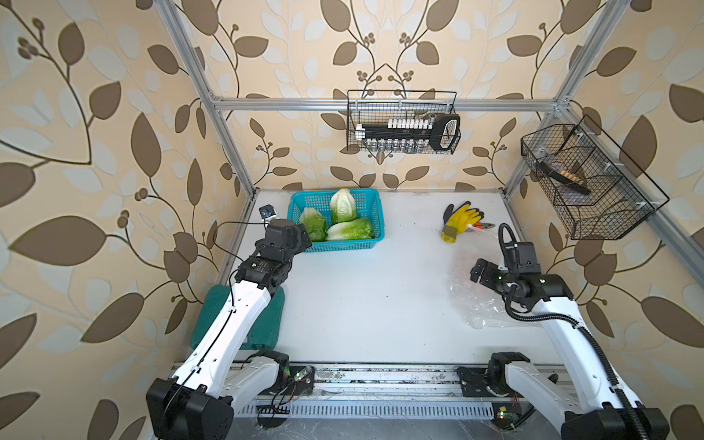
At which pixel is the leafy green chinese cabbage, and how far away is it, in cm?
(359, 228), 95.4 cm
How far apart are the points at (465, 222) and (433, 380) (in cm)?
58.4
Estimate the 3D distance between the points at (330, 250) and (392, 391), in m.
0.547
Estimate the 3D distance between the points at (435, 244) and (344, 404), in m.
0.620
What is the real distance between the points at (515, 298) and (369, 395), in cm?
47.1
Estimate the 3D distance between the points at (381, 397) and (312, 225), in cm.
56.8
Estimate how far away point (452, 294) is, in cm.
88.6
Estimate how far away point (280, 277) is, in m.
0.547
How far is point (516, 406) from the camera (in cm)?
71.5
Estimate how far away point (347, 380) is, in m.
0.767
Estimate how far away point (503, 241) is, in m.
0.615
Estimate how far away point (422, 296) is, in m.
0.909
